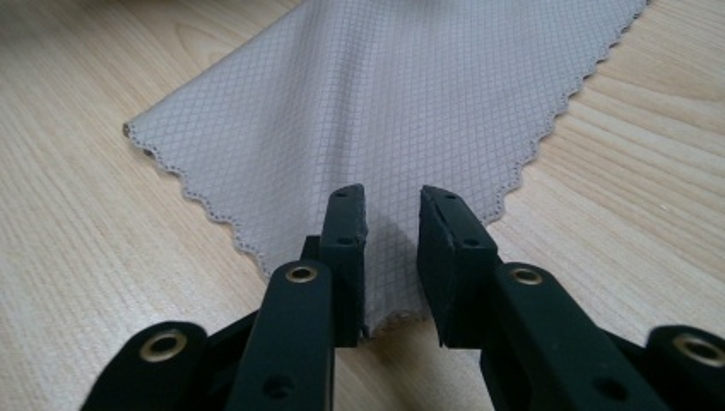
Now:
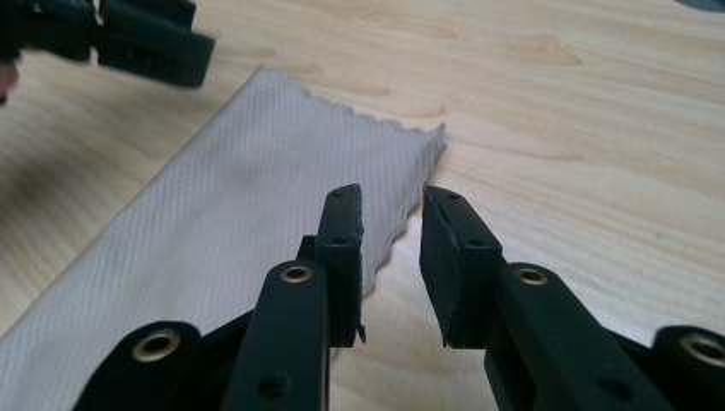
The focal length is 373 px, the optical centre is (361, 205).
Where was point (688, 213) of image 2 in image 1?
out of view
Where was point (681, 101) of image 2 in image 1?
out of view
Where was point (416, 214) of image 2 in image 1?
[648, 9]
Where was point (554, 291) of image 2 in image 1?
on the gripper
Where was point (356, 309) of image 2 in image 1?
on the gripper
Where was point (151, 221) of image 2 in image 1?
out of view
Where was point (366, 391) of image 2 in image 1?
[625, 101]
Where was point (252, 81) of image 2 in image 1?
out of view
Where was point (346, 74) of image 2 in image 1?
out of view
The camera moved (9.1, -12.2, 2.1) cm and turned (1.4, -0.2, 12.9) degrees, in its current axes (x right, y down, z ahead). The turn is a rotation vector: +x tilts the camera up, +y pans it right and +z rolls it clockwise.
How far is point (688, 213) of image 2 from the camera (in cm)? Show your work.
Match in image 1: out of view, so can't triangulate
Estimated depth ≈ 14.2 cm
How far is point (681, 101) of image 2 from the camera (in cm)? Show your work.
Match in image 1: out of view, so can't triangulate
Estimated depth ≈ 17.0 cm
